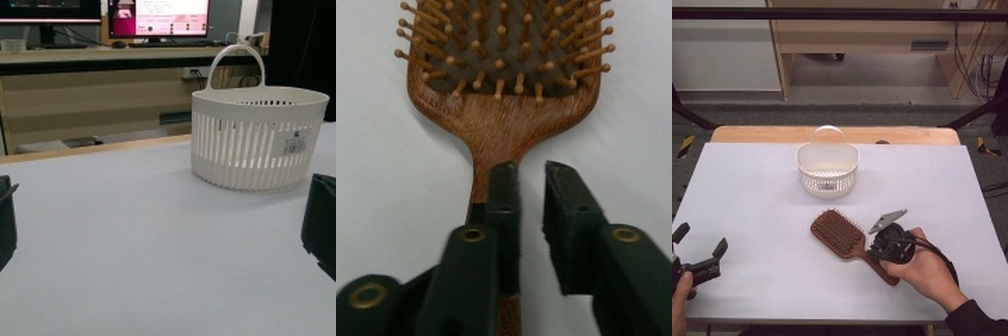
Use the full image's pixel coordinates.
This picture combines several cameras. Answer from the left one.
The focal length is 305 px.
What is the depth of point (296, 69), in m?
1.393
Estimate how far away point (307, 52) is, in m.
1.359
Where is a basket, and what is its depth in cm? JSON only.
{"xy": [258, 137], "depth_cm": 31.8}
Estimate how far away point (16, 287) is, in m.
0.217
